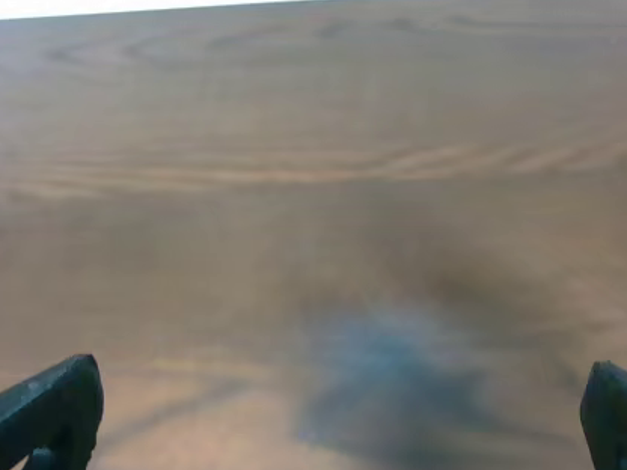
the surface at (x=231, y=369) vs the surface at (x=391, y=232) farther:
surface at (x=391, y=232)
larger camera distance the surface at (x=24, y=214) or the surface at (x=362, y=67):
surface at (x=362, y=67)
distance from the surface at (x=335, y=68) to the surface at (x=231, y=369) (m):
0.359
farther object (the surface at (x=249, y=172) | the surface at (x=335, y=68)):
surface at (x=335, y=68)
dist the surface at (x=391, y=232) to the surface at (x=362, y=67) (m):
0.240
real distance the surface at (x=321, y=401) to the surface at (x=24, y=214) (m):
0.313
camera depth of the surface at (x=321, y=401) (m):
0.318
